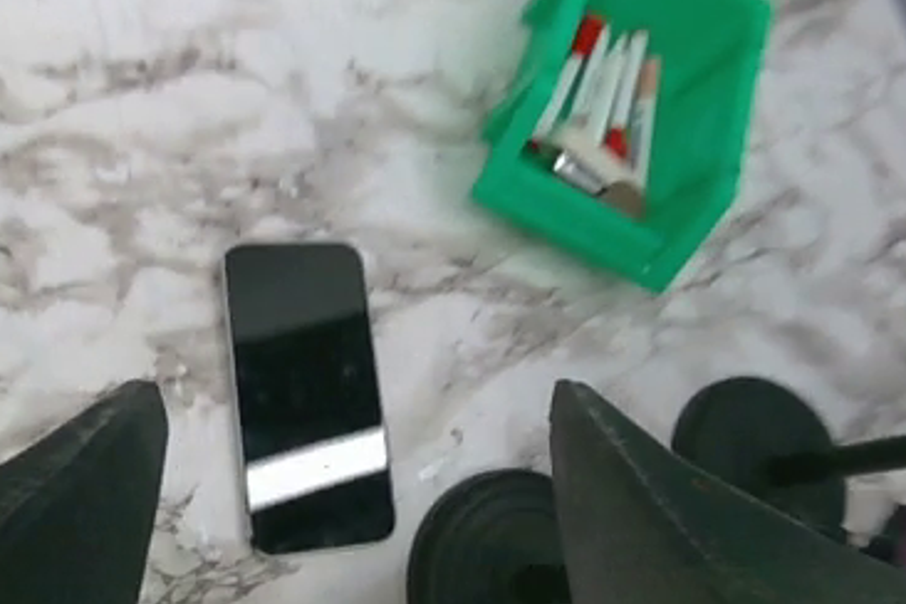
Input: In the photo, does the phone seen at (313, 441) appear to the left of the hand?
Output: yes
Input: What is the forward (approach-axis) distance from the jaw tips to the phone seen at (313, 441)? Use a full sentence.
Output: The forward distance from the fingertips along the gripper's pointing direction to the phone seen at (313, 441) is 14.8 centimetres.
